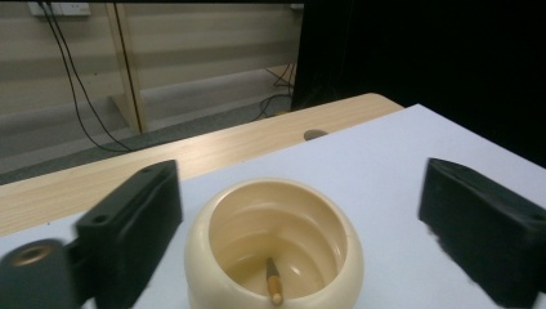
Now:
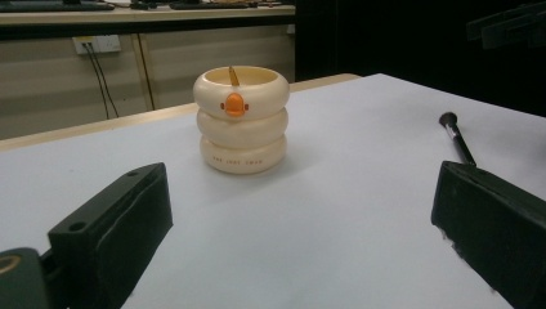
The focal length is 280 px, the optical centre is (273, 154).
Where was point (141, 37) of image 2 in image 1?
[116, 2]
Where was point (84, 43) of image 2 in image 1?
[40, 2]
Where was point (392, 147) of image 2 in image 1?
[478, 289]
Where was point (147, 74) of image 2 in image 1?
[124, 45]
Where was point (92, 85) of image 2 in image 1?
[51, 55]
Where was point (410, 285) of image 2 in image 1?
out of view
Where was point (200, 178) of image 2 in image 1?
out of view
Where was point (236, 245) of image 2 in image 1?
out of view
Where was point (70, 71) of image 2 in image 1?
[22, 35]
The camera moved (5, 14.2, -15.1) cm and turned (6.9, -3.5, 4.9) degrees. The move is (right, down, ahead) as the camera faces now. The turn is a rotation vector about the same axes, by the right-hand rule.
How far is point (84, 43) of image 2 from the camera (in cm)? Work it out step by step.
Same point in image 1: (40, 2)
Lens distortion: small
With the camera's turn undone = (40, 2) rotated by (-6.9, 3.5, -4.9) degrees = (69, 66)
Shift in y = 66 - 43 = 23 px
Pixels from centre = 66 - 154 = -88 px
Depth = (focal length · move down - pixels from centre · move ahead) / shift = (280 · 14.2 - (-88) · (-15.1)) / 23 = (3976 - 1328.8) / 23 = 2647.2 / 23 = 115.1 cm
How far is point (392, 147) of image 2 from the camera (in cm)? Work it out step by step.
Same point in image 1: (478, 289)
Lens distortion: small
With the camera's turn undone = (478, 289) rotated by (-6.9, 3.5, -4.9) degrees = (535, 320)
Shift in y = 320 - 147 = 173 px
Pixels from centre = 320 - 154 = 166 px
Depth = (focal length · move down - pixels from centre · move ahead) / shift = (280 · 14.2 - 166 · (-15.1)) / 173 = (3976 - (-2506.6)) / 173 = 6482.6 / 173 = 37.5 cm
